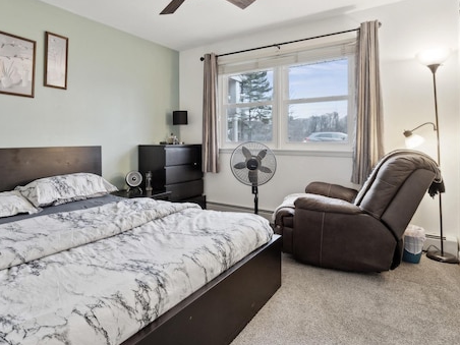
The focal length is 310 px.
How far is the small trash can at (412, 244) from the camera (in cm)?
268.6
